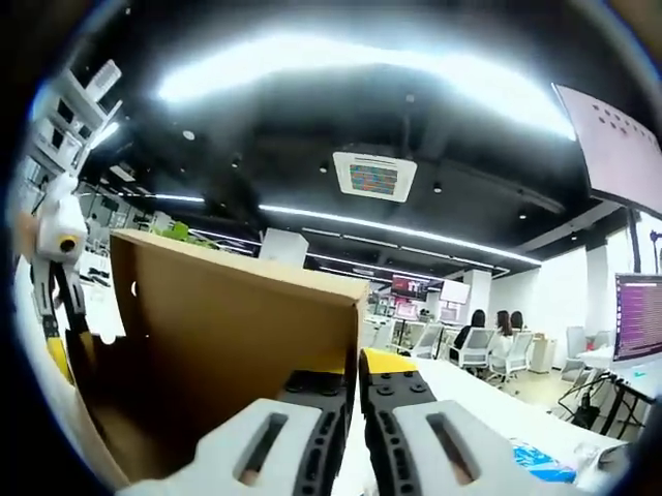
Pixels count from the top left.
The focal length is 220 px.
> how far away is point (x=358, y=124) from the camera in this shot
2.00 metres from the camera.
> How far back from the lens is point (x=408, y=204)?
Maybe 3.33 metres.
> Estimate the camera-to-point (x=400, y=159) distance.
Estimated at 2.19 metres.
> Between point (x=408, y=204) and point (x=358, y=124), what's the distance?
About 1.67 metres apart.
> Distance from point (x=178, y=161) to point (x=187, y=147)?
I get 0.66 metres.
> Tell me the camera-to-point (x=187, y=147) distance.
Estimated at 2.46 metres.
